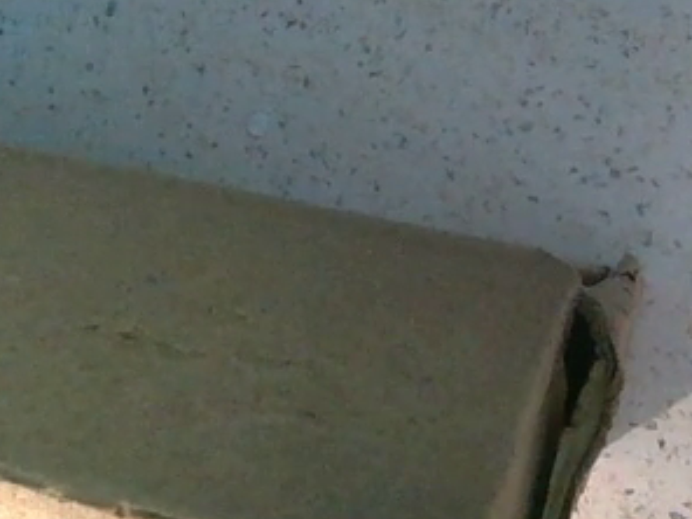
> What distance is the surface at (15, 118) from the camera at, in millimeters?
around 317 mm
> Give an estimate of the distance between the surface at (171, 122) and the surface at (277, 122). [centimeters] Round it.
around 4 cm
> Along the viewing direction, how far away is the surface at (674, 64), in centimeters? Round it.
around 25 cm
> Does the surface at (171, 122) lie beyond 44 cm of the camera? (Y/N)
N
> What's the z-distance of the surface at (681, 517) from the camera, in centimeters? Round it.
around 24 cm
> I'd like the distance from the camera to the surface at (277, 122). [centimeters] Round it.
around 29 cm
